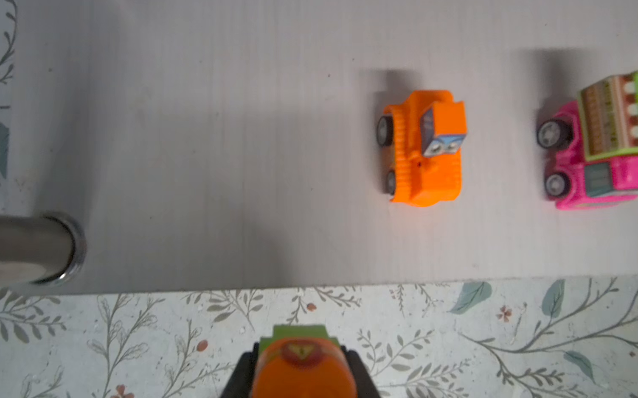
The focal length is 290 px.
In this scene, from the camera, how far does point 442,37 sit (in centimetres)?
15.1

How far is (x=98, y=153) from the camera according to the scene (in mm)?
123

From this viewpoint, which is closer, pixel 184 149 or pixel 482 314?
pixel 184 149

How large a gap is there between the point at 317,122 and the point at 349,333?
13.3cm

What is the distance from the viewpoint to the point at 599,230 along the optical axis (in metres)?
0.148

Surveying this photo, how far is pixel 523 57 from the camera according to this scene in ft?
0.506

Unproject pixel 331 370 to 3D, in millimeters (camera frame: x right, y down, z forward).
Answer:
(3, 37, 65)

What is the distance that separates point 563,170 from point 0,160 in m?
0.325

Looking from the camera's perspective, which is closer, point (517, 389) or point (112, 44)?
point (112, 44)

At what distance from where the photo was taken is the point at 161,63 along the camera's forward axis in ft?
0.432

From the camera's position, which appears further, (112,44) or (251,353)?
(112,44)

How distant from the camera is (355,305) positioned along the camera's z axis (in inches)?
7.72

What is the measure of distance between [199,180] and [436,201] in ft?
0.349

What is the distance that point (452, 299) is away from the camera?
0.672 ft

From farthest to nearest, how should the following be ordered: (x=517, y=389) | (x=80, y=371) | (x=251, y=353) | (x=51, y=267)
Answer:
(x=517, y=389)
(x=80, y=371)
(x=51, y=267)
(x=251, y=353)

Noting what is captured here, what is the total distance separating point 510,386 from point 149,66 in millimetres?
286

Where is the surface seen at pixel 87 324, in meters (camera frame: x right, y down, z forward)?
(-0.150, 0.076, 0.173)

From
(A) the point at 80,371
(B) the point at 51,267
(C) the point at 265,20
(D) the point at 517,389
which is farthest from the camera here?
(D) the point at 517,389

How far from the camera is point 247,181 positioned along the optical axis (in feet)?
0.429

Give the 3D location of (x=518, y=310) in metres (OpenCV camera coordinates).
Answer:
(0.139, 0.074, 0.210)

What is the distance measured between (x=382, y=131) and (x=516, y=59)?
0.266ft

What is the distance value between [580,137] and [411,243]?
83 mm

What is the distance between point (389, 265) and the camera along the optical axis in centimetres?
13.5
